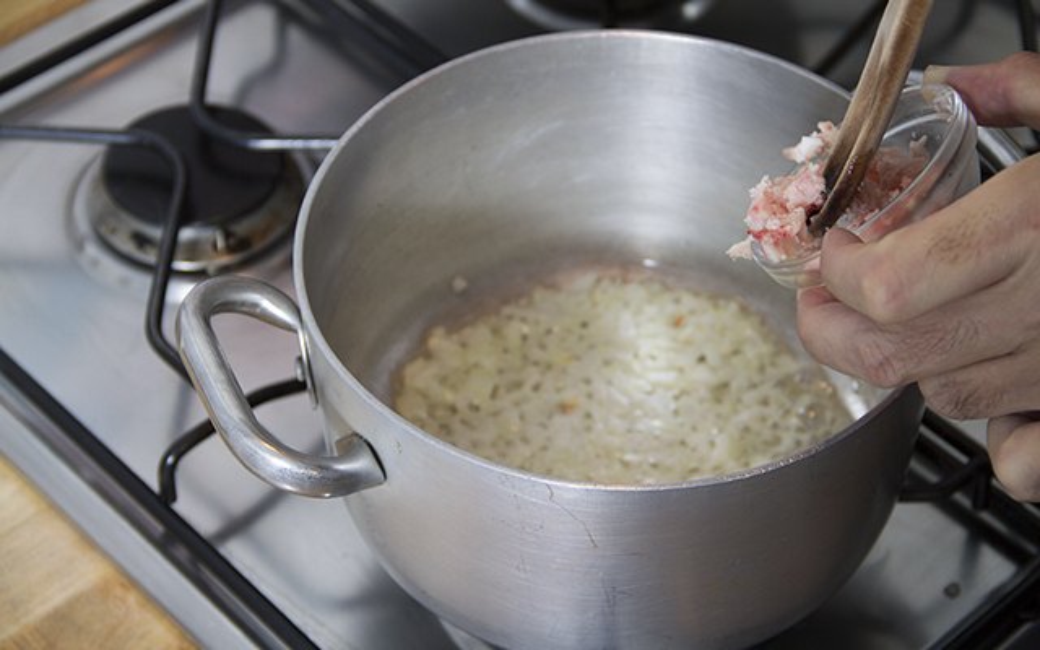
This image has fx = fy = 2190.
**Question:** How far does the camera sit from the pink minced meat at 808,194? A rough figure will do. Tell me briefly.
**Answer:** It's about 72 cm away.

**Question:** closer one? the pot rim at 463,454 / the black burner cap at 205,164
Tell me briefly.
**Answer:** The pot rim is closer.

